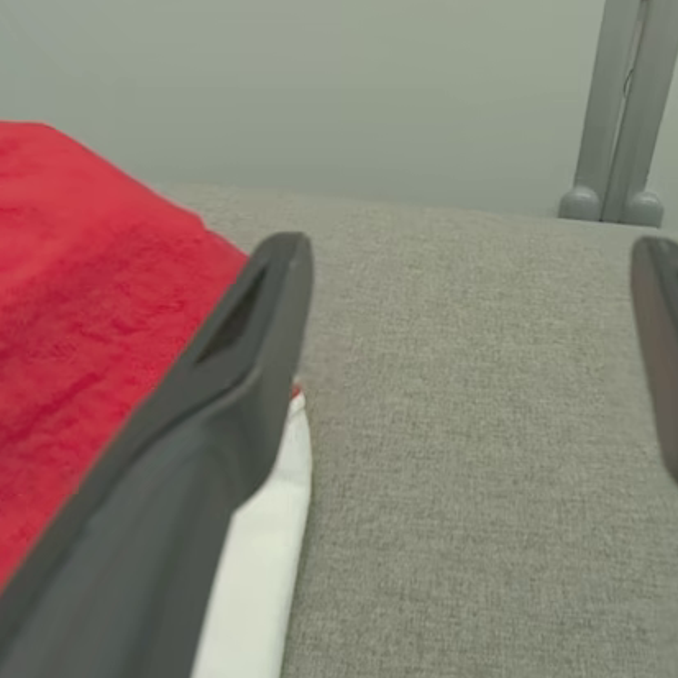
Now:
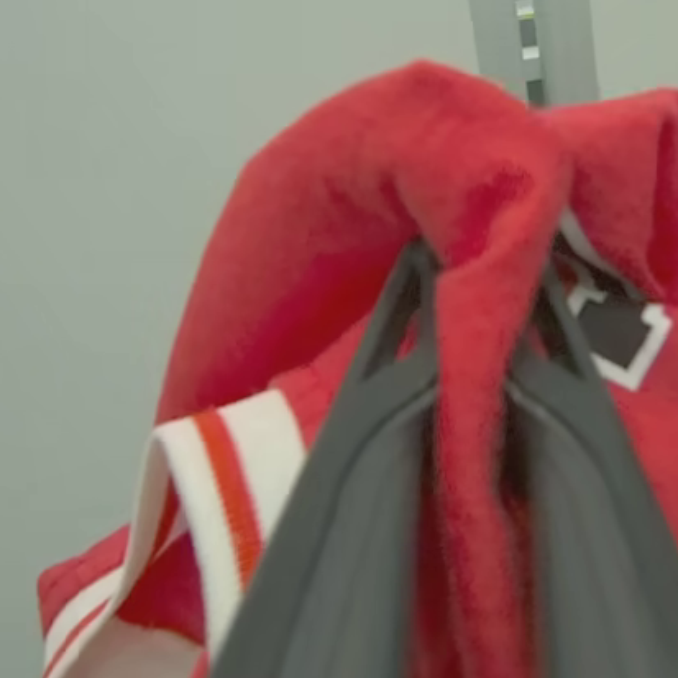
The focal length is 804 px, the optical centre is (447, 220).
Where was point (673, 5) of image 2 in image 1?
out of view
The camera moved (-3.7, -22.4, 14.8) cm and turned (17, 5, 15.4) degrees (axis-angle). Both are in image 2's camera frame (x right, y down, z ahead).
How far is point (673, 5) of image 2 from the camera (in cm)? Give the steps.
Same point in image 1: out of view, so can't triangulate
Depth by eye: about 53.7 cm
